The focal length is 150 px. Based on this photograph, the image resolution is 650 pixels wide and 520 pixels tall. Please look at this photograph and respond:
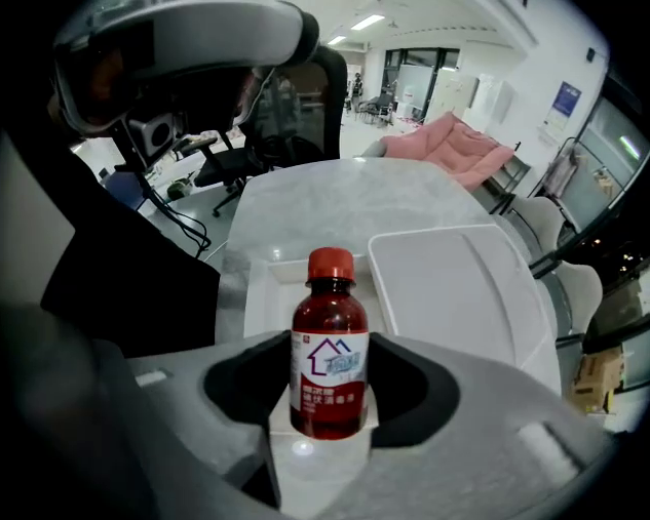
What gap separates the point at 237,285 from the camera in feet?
0.84

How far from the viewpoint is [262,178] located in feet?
1.33

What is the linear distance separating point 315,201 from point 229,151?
1.56m

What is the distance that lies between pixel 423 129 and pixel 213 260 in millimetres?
2194

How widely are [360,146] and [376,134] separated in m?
1.02

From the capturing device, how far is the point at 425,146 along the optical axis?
931mm

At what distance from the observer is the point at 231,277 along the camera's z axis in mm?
265

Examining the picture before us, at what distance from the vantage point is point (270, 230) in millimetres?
309

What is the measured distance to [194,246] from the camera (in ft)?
4.29

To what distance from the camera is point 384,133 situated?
333.9 centimetres

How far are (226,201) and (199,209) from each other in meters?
0.53

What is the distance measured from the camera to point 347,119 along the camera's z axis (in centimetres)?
387.3

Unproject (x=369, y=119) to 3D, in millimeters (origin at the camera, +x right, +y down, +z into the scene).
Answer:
(1409, -4577, 3826)

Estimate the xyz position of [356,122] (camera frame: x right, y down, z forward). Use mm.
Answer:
(962, -4269, 3747)

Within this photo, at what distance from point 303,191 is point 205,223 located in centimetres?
173.5

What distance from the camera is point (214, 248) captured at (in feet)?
4.35

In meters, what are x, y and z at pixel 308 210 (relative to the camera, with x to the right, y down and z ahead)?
(-0.037, -0.109, 0.331)
